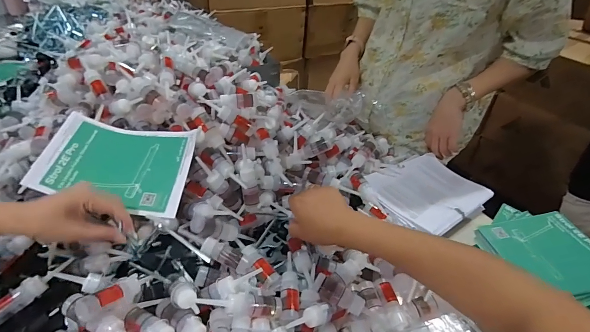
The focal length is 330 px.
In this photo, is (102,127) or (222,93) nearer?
(102,127)

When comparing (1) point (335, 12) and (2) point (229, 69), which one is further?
(1) point (335, 12)

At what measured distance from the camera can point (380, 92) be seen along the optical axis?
77.1 cm

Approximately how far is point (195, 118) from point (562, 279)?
0.594 m

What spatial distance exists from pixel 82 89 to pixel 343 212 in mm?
523

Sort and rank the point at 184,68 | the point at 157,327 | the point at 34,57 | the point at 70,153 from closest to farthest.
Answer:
the point at 157,327 → the point at 70,153 → the point at 184,68 → the point at 34,57

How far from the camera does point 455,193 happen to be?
26.13 inches

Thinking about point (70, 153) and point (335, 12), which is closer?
point (70, 153)

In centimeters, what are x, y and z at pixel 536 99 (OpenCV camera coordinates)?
(103.3, -28.4, 142.2)

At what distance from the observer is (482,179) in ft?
5.466

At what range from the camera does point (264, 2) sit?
1.573 metres

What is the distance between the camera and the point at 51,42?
35.60 inches

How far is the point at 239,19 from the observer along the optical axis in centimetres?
156.4

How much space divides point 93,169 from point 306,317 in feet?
1.226

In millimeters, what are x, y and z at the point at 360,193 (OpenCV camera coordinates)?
(120, 51, 611)

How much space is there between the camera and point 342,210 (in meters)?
0.433

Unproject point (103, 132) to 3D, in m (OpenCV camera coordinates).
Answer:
(-0.304, -0.052, 0.528)

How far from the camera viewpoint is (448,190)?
66.9cm

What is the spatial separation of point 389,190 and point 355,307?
278mm

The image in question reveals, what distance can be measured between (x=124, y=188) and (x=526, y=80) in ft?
5.509

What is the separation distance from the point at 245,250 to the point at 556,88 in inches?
56.00

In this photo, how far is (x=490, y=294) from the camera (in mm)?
316

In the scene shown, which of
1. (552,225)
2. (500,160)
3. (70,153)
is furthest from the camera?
(500,160)
